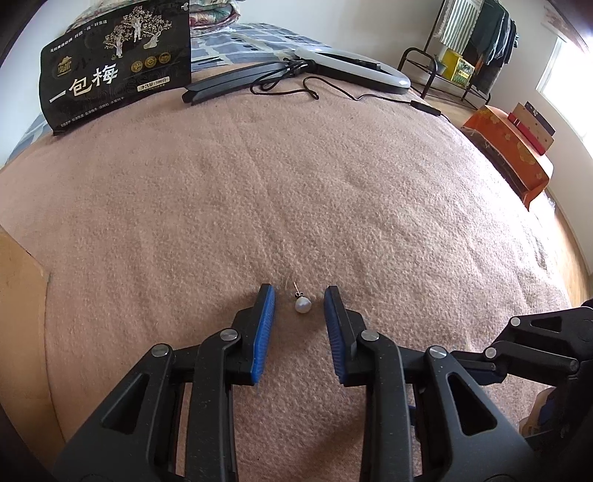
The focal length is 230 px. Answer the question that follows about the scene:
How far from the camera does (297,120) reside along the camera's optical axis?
0.22 m

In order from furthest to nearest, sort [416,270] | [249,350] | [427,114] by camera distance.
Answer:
[427,114]
[416,270]
[249,350]

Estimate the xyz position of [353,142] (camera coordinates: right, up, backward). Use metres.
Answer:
(0.057, 0.092, -0.212)

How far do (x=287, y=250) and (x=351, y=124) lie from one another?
0.584 feet

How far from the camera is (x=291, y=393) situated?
9.2 centimetres

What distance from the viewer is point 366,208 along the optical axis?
0.536 ft

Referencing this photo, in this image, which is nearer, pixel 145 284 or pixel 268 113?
pixel 145 284

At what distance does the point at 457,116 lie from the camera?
1392mm

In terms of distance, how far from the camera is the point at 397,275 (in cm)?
13.7

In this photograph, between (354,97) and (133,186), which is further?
(354,97)

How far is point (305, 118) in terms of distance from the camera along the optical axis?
22.4cm

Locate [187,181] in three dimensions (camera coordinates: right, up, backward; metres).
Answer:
(-0.081, 0.039, -0.153)

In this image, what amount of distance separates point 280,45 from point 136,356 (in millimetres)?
731

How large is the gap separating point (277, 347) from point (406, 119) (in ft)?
1.09

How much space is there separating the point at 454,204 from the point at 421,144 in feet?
0.32

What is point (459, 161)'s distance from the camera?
0.801 feet

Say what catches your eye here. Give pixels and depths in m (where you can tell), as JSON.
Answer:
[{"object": "black snack bag", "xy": [114, 62]}, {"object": "orange box", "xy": [508, 148]}, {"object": "white ring light", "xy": [355, 66]}, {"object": "pink blanket", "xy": [296, 185], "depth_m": 0.165}, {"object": "white pearl stud earring", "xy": [302, 304], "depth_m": 0.117}, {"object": "folded black stand", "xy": [229, 81], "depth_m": 0.226}]

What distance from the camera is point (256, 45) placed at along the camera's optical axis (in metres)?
0.48
